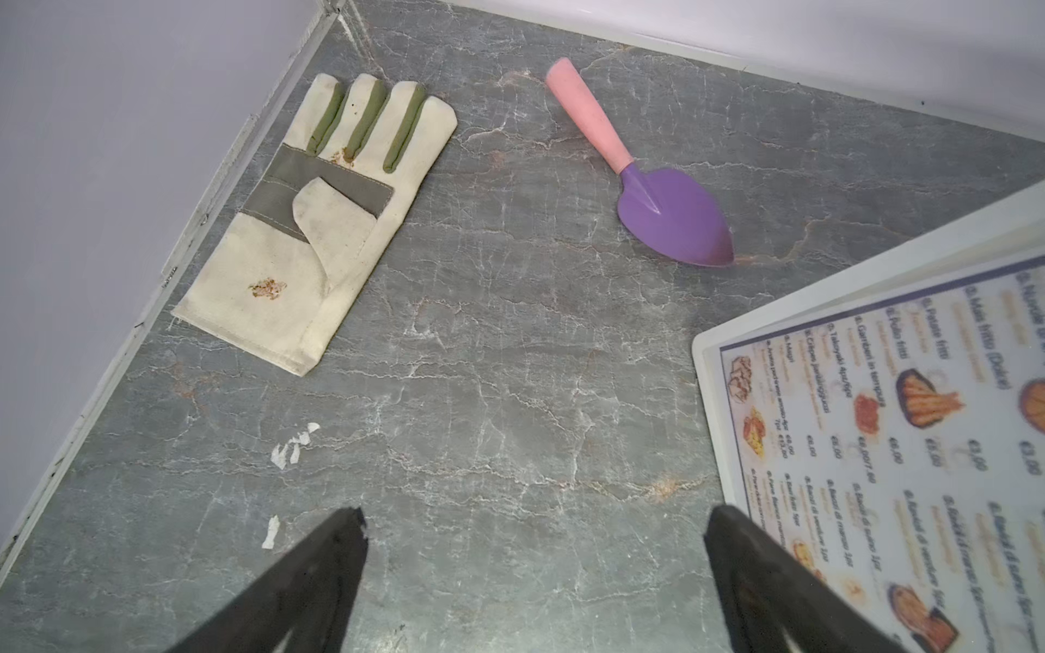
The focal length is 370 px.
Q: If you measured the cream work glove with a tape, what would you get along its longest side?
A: about 25.6 centimeters
